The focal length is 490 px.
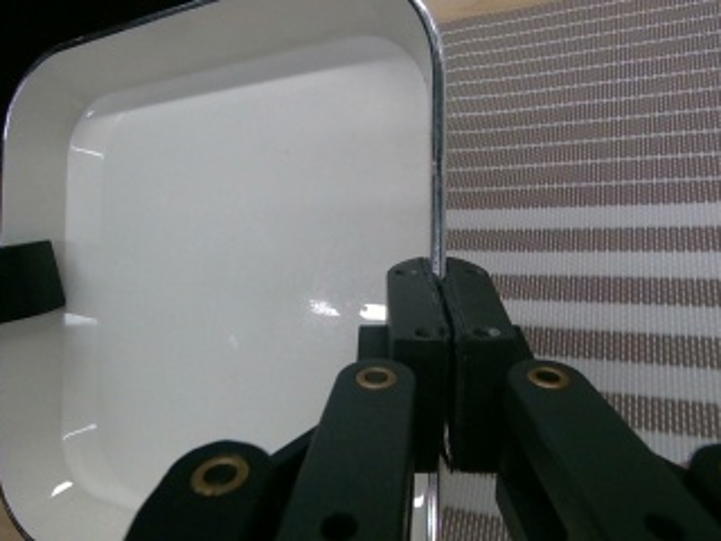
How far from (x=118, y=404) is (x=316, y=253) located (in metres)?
0.092

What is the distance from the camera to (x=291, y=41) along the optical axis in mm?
154

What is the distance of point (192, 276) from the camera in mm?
167

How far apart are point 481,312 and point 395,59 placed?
0.092 meters

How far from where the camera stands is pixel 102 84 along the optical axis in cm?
18.4

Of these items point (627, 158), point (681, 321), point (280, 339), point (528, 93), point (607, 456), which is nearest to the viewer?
point (607, 456)

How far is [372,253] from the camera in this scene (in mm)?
130

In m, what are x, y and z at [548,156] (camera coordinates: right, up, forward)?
(0.087, 0.053, 0.221)

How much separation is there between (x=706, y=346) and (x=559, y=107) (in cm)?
13.3

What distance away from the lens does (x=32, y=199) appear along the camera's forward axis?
181mm

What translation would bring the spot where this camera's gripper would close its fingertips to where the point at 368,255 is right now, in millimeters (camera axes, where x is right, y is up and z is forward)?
(-14, 10, 19)

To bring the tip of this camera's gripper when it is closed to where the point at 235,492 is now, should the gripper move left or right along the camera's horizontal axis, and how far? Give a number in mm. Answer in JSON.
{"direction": "left", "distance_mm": 29}

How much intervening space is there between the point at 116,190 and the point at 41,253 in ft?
0.108

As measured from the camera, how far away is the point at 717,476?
0.050 meters

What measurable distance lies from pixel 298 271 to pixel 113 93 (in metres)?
0.108

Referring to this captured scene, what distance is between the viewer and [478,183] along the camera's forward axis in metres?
0.229

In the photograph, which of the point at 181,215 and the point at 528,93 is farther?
the point at 528,93

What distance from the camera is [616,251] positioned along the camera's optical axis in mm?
184

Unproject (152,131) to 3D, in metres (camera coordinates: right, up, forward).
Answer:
(-0.075, 0.050, 0.182)

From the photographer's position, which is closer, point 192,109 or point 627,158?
point 192,109

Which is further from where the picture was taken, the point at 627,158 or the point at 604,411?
the point at 627,158

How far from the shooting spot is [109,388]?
175 mm

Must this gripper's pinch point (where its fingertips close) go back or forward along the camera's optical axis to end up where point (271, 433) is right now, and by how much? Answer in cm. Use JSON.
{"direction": "forward", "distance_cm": 2.3}

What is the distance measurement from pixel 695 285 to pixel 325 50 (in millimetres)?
150

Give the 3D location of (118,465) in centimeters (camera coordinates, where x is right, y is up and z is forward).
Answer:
(-8.1, -6.5, 16.9)

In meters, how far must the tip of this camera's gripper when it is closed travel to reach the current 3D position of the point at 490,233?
0.111

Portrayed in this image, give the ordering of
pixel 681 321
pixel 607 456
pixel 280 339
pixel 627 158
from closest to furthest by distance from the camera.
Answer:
pixel 607 456, pixel 280 339, pixel 681 321, pixel 627 158
